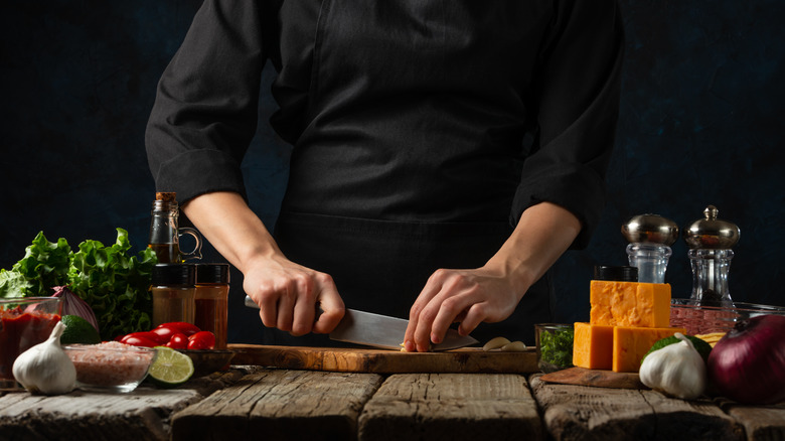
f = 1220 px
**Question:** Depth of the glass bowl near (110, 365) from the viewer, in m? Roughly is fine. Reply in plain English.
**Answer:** The glass bowl near (110, 365) sits 1.3 m from the camera.

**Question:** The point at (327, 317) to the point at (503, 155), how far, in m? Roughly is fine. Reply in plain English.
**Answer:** The distance of the point at (327, 317) from the point at (503, 155) is about 0.5 m.

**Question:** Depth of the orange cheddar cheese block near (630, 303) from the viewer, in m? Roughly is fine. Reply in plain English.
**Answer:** Measured from the camera, the orange cheddar cheese block near (630, 303) is 1.4 m away.

